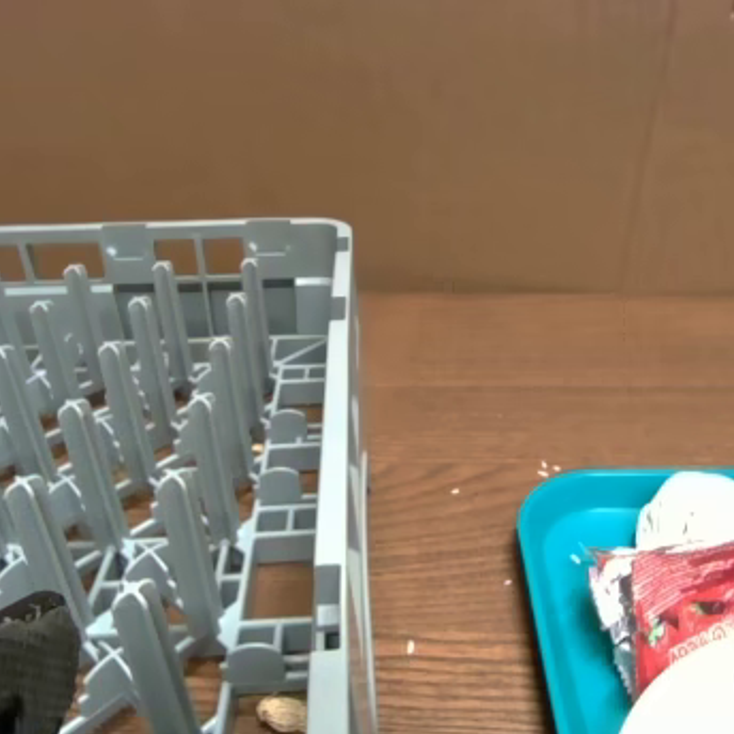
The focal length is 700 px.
The along-axis distance from the fingertips to the small tan nut-like scrap works out to 10.3 cm.
The horizontal and vertical correction to target the small tan nut-like scrap is 4.8 cm left and 14.3 cm down.
Along the gripper's pointing direction, the teal tray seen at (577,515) lies ahead of the fingertips by 22.4 cm.
With respect to the fingers, the teal tray is located on the right.
